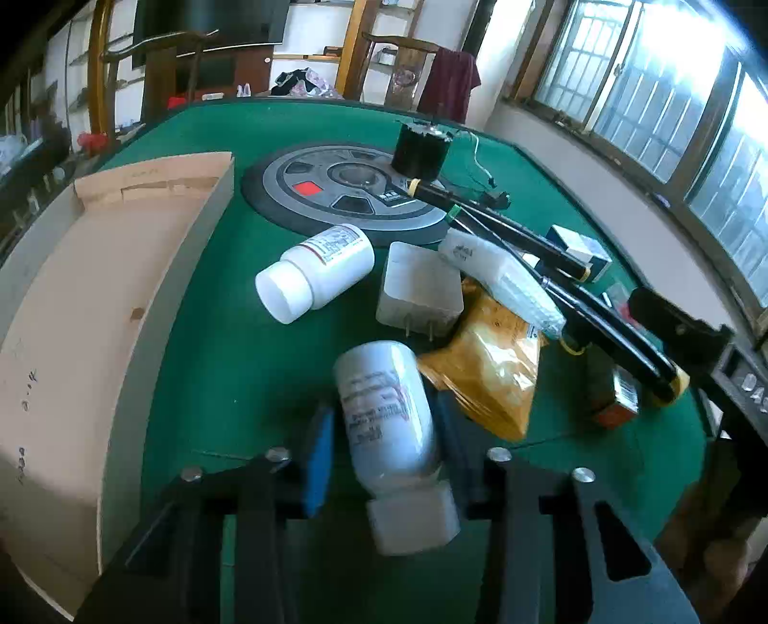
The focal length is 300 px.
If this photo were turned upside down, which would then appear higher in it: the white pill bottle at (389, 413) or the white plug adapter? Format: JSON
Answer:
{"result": "the white pill bottle"}
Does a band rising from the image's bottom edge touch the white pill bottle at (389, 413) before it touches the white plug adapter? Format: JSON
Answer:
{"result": "yes"}
